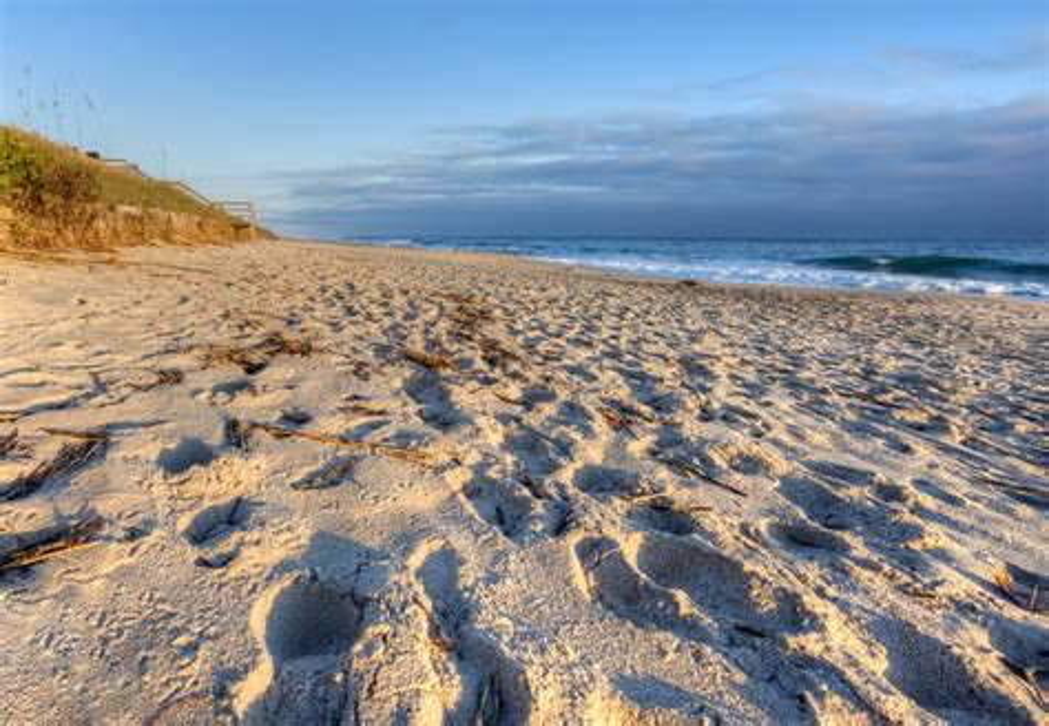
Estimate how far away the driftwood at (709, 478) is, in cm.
263.9
